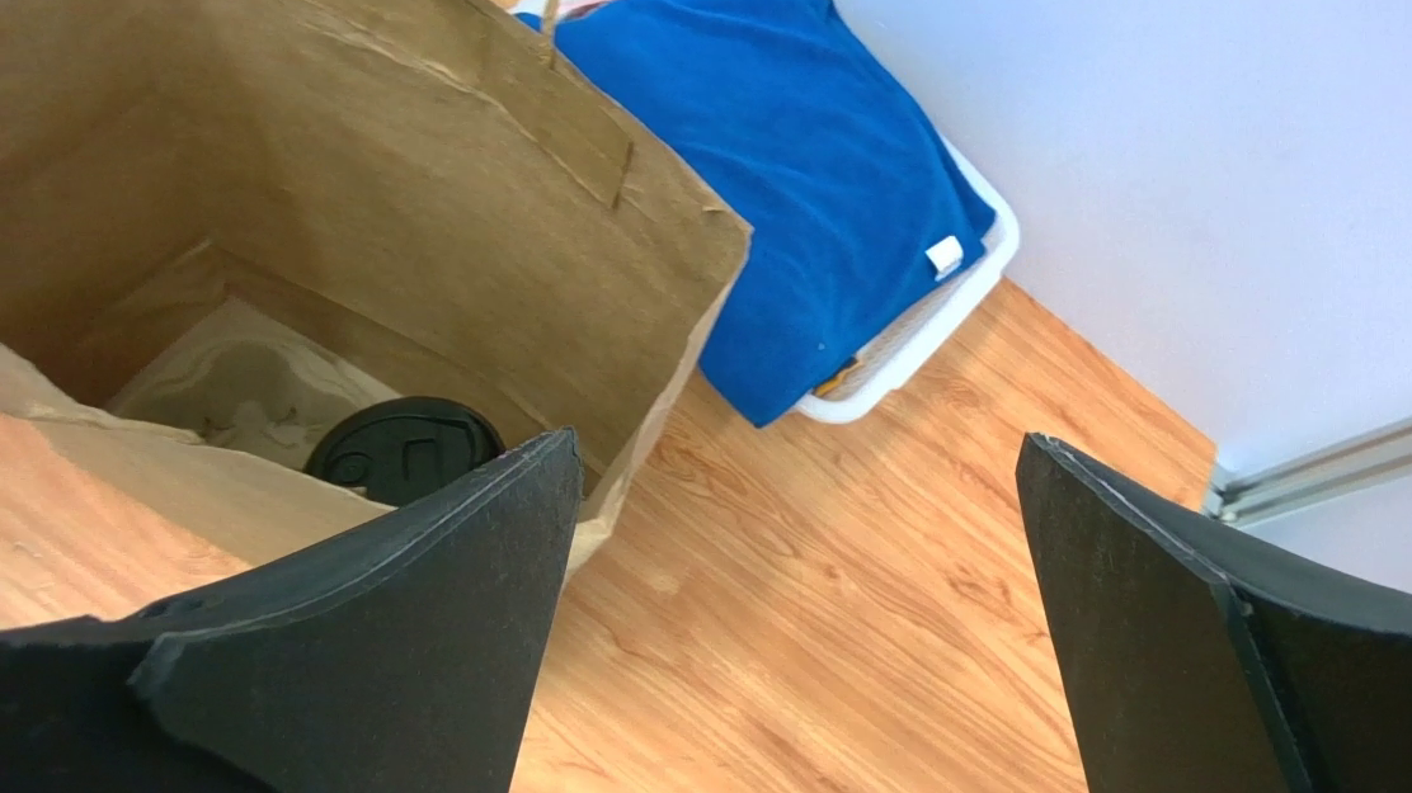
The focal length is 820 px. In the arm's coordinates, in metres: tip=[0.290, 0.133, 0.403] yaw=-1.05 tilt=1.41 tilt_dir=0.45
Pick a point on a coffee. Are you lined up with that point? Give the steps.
Coffee: pixel (405, 444)
Where the gripper would land if lowered vertically: (541, 697)
Error right in the picture ~ -0.097 m
Error up in the picture ~ 0.119 m
Picture right, in the arm's axes = (cos(yaw), sin(yaw)) = (cos(-1.05), sin(-1.05)) = (0.498, -0.867)
Picture up, in the arm's axes = (-sin(yaw), cos(yaw)) = (0.867, 0.498)
Move = error right * picture right + error up * picture up = -0.097 * (0.498, -0.867) + 0.119 * (0.867, 0.498) = (0.055, 0.143) m
Target = tip + move = (0.290, 0.133) + (0.055, 0.143) = (0.345, 0.276) m
Distance to move = sqrt(0.055**2 + 0.143**2) = 0.153 m
Lined up (within 0.02 m)? 0.153 >= 0.02, so no
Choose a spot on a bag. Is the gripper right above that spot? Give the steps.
Bag: pixel (287, 150)
Where the gripper would land if lowered vertically: (541, 697)
Error right in the picture ~ -0.166 m
Error up in the picture ~ 0.208 m
Picture right, in the arm's axes = (cos(yaw), sin(yaw)) = (cos(-1.05), sin(-1.05)) = (0.498, -0.867)
Picture up, in the arm's axes = (-sin(yaw), cos(yaw)) = (0.867, 0.498)
Move = error right * picture right + error up * picture up = -0.166 * (0.498, -0.867) + 0.208 * (0.867, 0.498) = (0.098, 0.248) m
Target = tip + move = (0.290, 0.133) + (0.098, 0.248) = (0.388, 0.381) m
Distance to move = sqrt(0.098**2 + 0.248**2) = 0.267 m
Lined up (within 0.02 m)? 0.267 >= 0.02, so no
